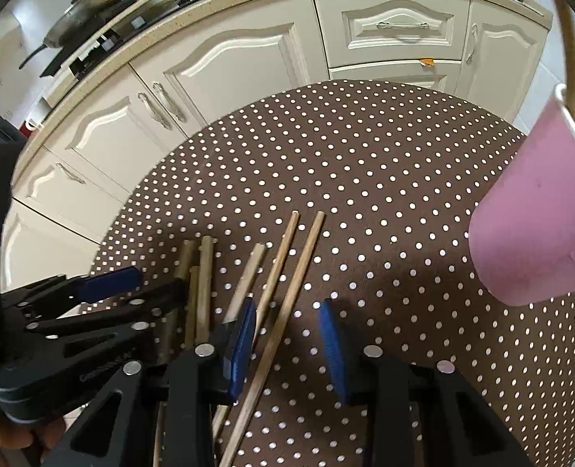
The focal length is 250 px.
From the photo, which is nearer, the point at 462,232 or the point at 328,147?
the point at 462,232

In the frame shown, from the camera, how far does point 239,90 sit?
50.1 centimetres

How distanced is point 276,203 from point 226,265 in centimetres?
5.4

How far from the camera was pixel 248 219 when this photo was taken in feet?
0.55

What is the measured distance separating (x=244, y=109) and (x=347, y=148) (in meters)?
0.12

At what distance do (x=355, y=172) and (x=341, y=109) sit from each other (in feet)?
0.23

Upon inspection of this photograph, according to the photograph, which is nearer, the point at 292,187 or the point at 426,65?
the point at 292,187

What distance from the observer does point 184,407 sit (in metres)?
0.05

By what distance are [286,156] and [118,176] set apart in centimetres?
72.9

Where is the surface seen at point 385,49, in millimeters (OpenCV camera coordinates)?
(229, -436, 424)

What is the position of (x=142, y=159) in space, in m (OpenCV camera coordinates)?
(-0.431, -0.226, 0.619)

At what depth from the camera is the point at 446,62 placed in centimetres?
43.5

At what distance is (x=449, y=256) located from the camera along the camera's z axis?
125 mm

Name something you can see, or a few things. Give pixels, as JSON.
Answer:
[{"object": "pan", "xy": [85, 12]}, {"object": "pink cup", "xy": [538, 231]}]

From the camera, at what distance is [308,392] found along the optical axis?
11.6 centimetres

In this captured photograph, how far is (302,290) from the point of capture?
0.14m

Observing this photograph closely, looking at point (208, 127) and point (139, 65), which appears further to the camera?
point (139, 65)

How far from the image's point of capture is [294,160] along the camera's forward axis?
0.581 feet
